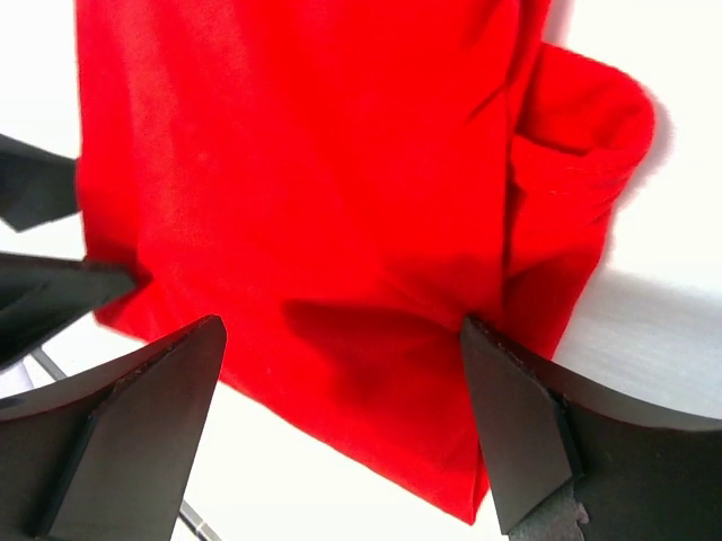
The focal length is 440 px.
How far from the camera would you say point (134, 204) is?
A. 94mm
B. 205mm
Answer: B. 205mm
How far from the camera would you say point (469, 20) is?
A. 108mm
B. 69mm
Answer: A. 108mm
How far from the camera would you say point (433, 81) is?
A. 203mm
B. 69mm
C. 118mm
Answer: C. 118mm
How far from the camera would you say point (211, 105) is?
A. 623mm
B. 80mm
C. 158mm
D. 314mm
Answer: C. 158mm
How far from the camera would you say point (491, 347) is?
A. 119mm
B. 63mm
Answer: A. 119mm
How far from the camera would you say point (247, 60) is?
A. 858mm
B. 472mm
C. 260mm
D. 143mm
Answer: D. 143mm
